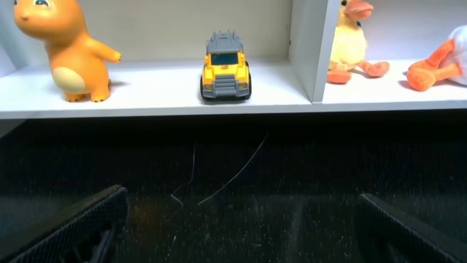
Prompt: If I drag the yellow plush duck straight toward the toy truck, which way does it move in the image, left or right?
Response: left

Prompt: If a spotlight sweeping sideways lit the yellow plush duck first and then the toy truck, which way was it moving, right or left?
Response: left

